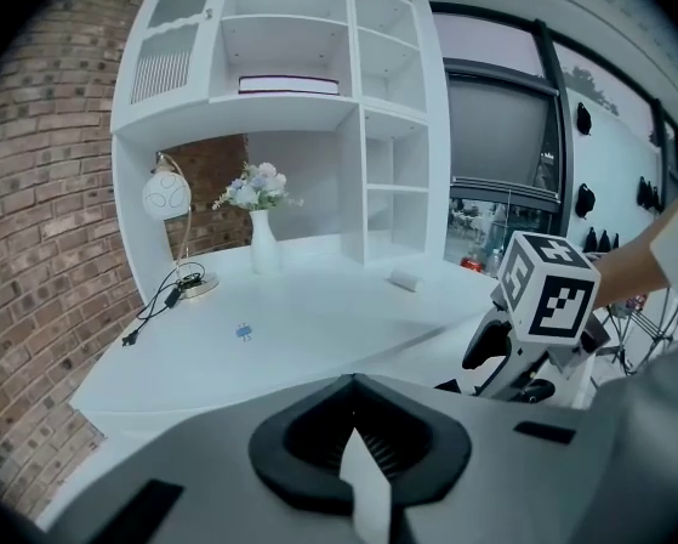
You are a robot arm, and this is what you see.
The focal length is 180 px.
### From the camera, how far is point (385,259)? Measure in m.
Roughly 0.611 metres.

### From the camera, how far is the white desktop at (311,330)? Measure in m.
Roughly 0.298 metres.

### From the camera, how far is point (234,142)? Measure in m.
Roughly 0.867 metres.

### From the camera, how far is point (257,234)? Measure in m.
Roughly 0.543 metres.

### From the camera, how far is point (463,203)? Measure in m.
Roughly 1.029 metres.

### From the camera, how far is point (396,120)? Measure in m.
Roughly 0.492 metres.

